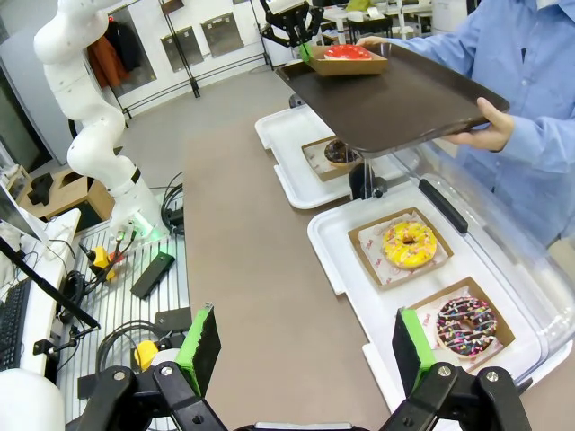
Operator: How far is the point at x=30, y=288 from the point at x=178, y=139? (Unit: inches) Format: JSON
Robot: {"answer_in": 96.1}
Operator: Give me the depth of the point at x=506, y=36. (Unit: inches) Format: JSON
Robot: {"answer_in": 17.0}
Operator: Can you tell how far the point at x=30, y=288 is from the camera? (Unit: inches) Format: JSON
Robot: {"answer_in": 32.1}
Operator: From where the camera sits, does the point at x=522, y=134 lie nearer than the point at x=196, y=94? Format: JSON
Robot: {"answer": true}
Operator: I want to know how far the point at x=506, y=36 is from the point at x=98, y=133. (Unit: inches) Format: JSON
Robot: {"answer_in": 37.3}
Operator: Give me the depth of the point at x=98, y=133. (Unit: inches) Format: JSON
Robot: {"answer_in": 28.5}
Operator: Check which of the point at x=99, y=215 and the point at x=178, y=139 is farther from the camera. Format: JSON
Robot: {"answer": "point at x=178, y=139"}
